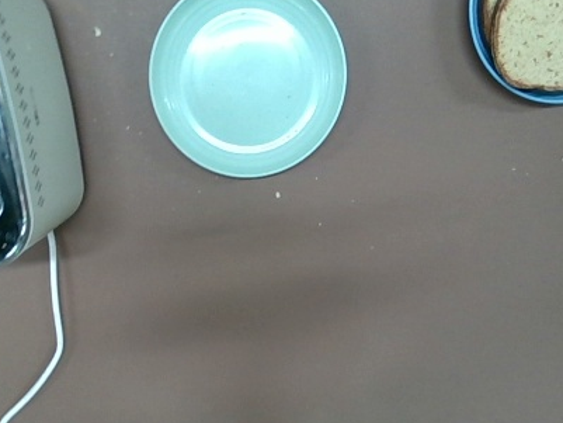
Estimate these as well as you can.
Question: I'd like the distance from the camera to point [469, 274]. In m, please.
Answer: 0.647 m

Question: Estimate depth: point [288, 332]. In m, please.
Answer: 0.647 m

Question: What distance separates point [416, 239] from point [371, 253], in m?
Answer: 0.053 m

Question: Is point [65, 155] or point [371, 253] the nearer one?
Answer: point [65, 155]

Question: What's the distance between point [469, 274] and point [152, 287], in m?
Answer: 0.368 m

Question: How much distance separates the camera from point [295, 346], in m?
Answer: 0.652 m

